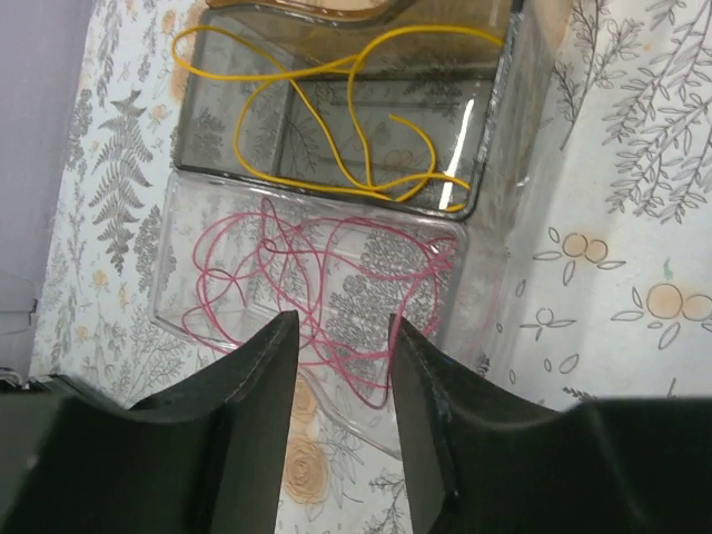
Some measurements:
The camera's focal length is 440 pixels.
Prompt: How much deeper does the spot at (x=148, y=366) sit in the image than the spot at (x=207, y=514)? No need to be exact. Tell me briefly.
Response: 276 mm, approximately.

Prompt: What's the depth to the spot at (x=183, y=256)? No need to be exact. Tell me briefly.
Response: 320 mm.

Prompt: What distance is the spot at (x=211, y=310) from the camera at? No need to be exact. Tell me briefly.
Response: 299 mm.

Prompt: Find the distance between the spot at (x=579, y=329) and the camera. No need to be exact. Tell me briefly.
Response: Somewhere near 174 mm.

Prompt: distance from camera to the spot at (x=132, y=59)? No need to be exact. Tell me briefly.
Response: Approximately 373 mm.

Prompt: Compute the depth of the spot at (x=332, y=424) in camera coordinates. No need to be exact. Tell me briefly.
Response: The depth is 239 mm.

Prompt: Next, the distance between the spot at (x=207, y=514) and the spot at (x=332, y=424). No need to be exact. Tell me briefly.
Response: Around 184 mm.

